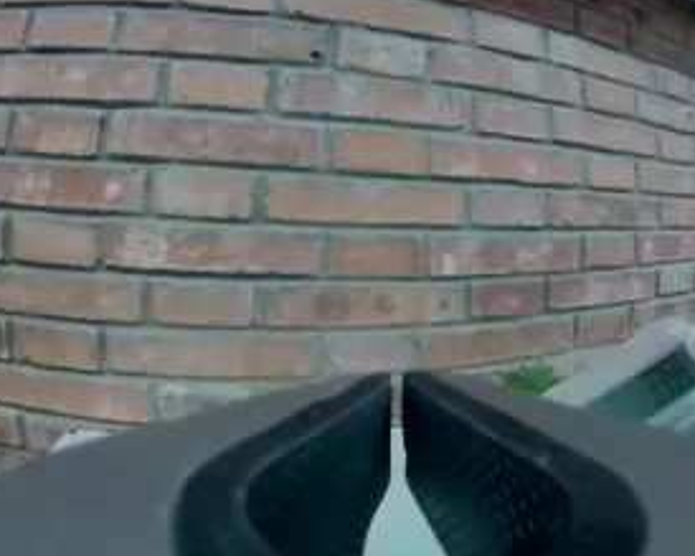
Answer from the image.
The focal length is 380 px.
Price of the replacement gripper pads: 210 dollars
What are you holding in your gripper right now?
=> Nothing that I can see
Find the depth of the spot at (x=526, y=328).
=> Approximately 47.7 cm
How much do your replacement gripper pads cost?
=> 210 dollars
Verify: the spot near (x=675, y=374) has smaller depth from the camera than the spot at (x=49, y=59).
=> Yep
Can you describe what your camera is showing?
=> I see a brick wall with pale mortar behind my dark gripper fingers, with a bit of green and part of a white object with a dark panel at the right.
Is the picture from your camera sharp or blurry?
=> Somewhat blurry
